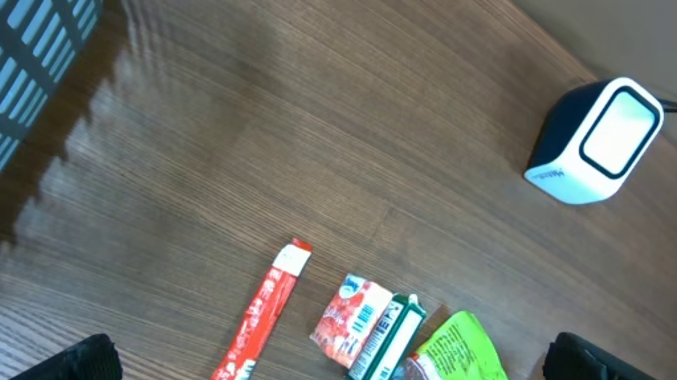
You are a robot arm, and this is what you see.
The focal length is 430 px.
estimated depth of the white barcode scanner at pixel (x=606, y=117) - 43.4 centimeters
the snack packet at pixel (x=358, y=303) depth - 37.2 centimeters
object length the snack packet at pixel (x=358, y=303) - 7.2 centimeters
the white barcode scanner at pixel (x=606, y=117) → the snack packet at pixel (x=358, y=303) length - 31.6 centimeters
